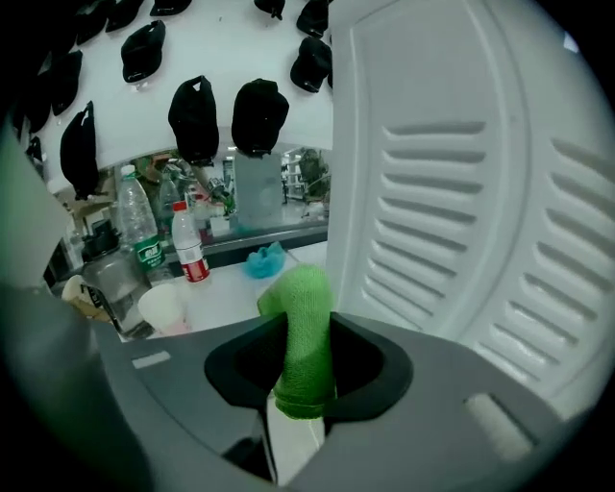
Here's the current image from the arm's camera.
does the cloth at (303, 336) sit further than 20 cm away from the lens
No.
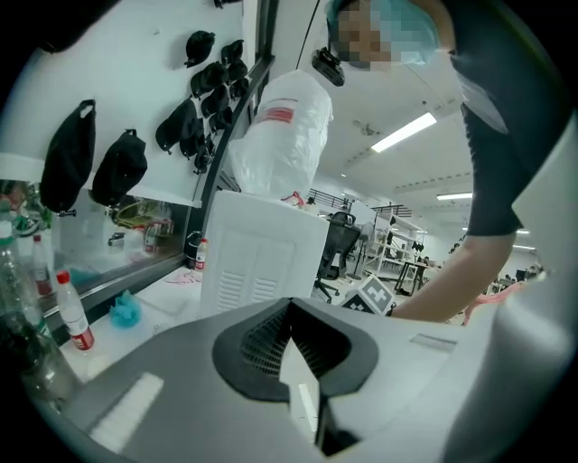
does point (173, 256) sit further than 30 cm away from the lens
Yes.
